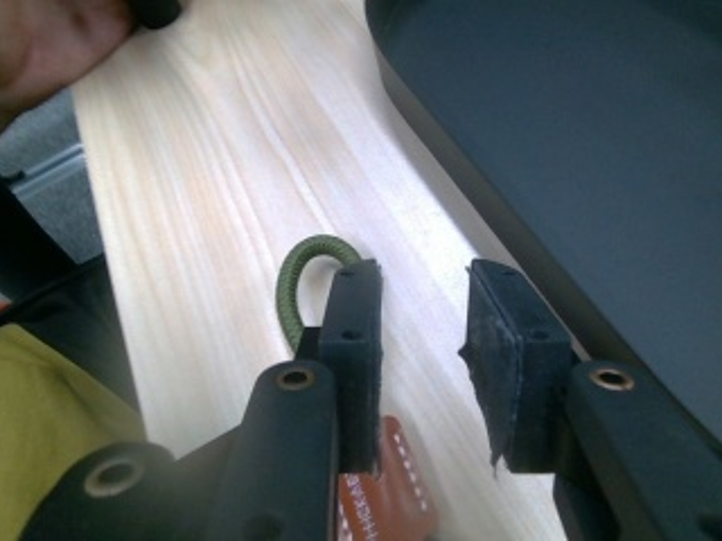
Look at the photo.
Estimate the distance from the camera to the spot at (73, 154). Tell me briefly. Around 113.9 cm.
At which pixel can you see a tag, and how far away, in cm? (386, 497), 13.6 cm
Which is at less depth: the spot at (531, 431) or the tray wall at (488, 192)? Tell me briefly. Going with the spot at (531, 431).
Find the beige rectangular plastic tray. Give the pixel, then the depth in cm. I can't find the beige rectangular plastic tray in this picture.
